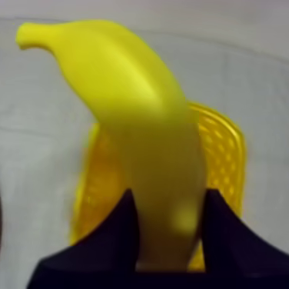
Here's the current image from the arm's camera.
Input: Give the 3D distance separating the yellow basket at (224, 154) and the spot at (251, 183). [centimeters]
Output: 9.5
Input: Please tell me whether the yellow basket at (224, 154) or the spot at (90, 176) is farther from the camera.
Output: yellow basket at (224, 154)
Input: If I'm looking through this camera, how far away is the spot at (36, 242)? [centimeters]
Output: 38.2
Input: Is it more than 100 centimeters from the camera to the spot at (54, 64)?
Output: no
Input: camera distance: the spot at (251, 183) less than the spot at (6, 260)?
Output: no
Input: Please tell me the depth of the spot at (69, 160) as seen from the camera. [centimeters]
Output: 41.6
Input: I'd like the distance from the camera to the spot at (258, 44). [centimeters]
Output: 47.7
